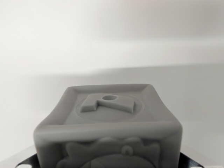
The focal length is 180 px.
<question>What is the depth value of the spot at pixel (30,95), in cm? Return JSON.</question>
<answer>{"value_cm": 16.9}</answer>
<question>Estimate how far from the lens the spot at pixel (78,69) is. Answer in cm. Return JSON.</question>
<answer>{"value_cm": 16.1}</answer>
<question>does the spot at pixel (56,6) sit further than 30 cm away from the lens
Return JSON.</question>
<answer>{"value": false}</answer>
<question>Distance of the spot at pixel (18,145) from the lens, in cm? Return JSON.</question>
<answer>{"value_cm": 18.4}</answer>
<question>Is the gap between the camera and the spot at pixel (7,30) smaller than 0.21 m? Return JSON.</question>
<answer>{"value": true}</answer>
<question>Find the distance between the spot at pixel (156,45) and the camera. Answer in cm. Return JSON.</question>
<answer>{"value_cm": 15.5}</answer>
